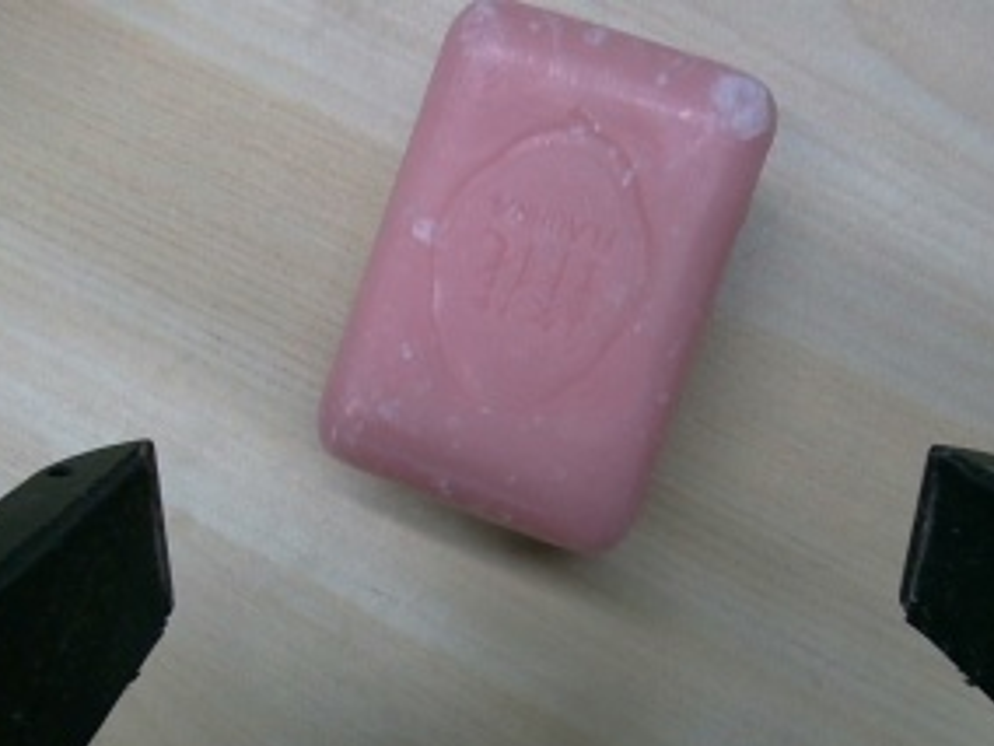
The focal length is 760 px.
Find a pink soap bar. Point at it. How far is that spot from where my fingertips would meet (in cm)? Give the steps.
Where the fingertips would meet: at (527, 478), depth ~ 11.2 cm
Pink soap bar: at (589, 145), depth ~ 11.2 cm
Forward = object depth - fingertip depth = 11.2 - 11.2 = 0.0 cm
Right of the fingertips ~ 0.9 cm
Down from the fingertips ~ -4.9 cm
Total distance = sqrt(forward**2 + right**2 + down**2) = sqrt(0.0**2 + 0.9**2 + (-4.9)**2) = 5.0 cm
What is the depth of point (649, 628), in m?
0.143
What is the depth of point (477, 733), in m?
0.148
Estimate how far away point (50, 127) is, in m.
0.152
